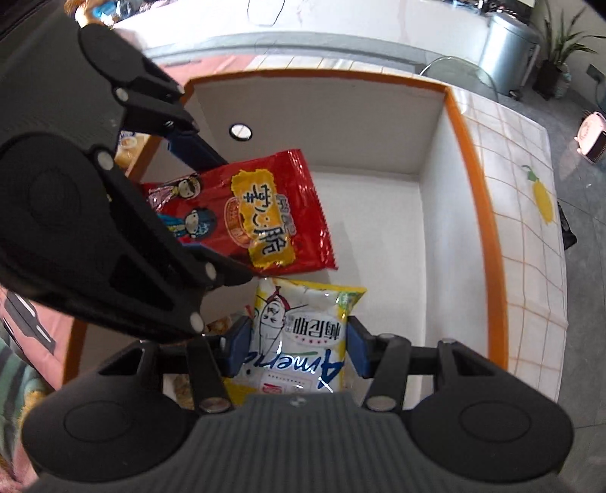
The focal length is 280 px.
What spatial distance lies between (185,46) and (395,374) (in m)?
2.05

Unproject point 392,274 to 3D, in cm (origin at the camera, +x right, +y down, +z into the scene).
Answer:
(8.0, 1.6, 23.4)

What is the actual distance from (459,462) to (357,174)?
271 millimetres

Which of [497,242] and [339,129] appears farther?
[339,129]

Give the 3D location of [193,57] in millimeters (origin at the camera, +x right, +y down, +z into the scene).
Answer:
(-609, -1145, 1260)

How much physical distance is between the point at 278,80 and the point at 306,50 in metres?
1.31

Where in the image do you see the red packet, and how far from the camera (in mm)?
(264, 216), 157 mm

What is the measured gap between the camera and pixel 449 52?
107.8 cm

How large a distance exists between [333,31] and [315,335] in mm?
1687

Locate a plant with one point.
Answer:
(560, 57)

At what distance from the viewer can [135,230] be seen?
0.308 feet

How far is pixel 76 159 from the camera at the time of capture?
0.07 metres

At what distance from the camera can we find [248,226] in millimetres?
156

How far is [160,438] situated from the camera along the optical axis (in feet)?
0.14

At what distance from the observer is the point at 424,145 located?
0.753 feet

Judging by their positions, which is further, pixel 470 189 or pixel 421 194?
pixel 421 194

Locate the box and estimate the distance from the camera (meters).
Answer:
(492, 235), 0.120 meters

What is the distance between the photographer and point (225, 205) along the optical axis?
155 mm

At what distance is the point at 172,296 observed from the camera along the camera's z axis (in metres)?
0.10

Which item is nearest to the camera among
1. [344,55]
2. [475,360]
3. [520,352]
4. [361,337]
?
[475,360]
